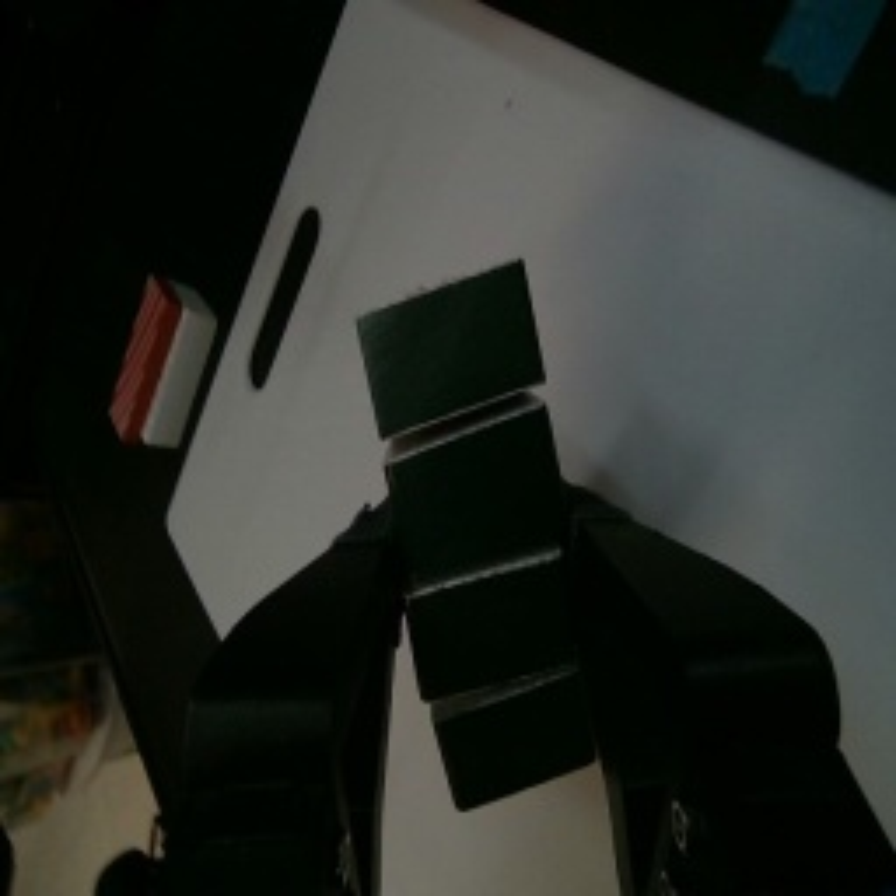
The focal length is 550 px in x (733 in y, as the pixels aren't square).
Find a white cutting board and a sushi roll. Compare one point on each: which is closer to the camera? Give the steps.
White cutting board: at (666, 316), depth ≈ 18.2 cm
Sushi roll: at (456, 351), depth ≈ 11.2 cm
Compare the depths: 11.2 < 18.2
Closer to the camera: sushi roll
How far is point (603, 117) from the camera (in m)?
0.20
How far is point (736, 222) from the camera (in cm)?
17.2
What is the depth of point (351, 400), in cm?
26.2
